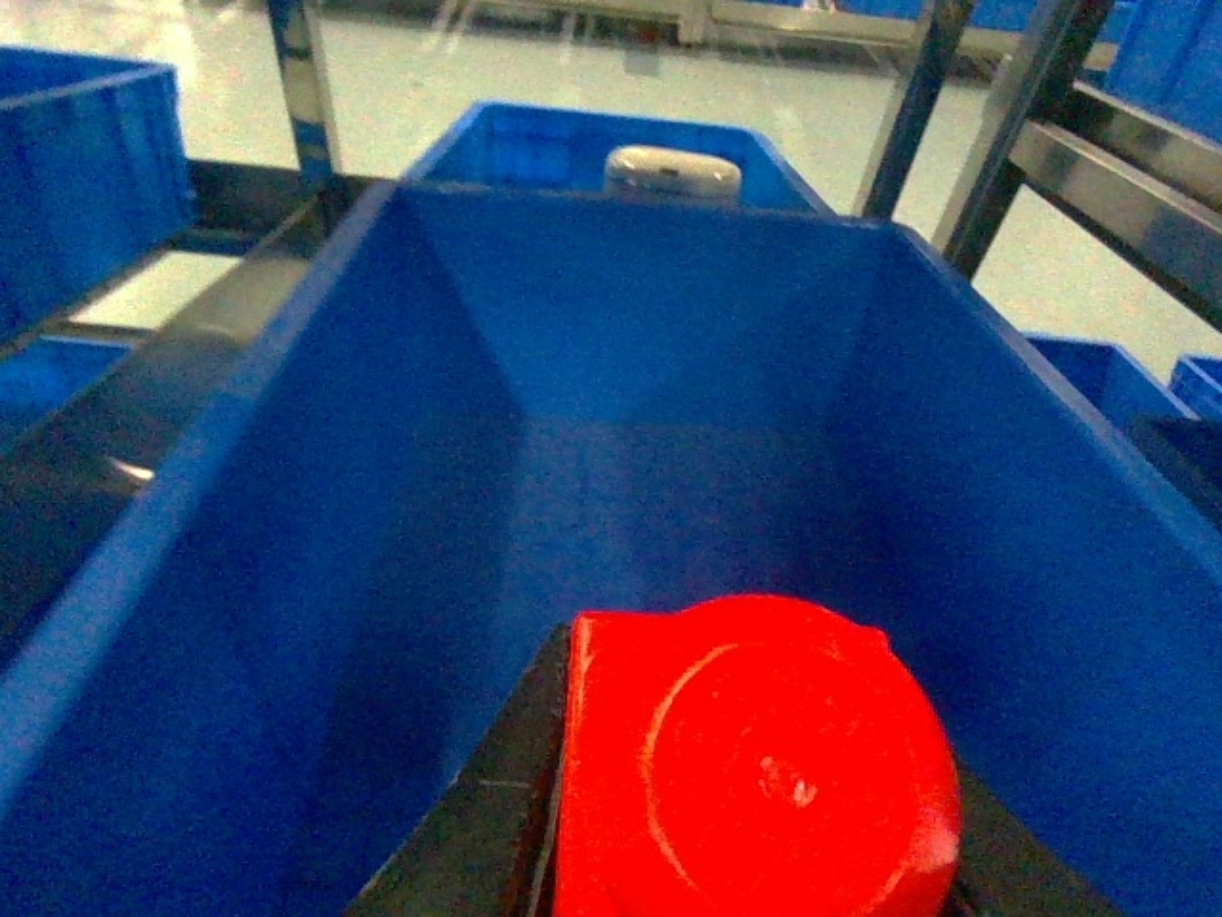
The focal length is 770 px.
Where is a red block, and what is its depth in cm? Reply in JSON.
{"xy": [755, 765], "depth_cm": 6.3}
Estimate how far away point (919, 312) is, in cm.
47.0
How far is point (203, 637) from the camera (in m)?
0.229
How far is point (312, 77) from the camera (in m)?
0.802
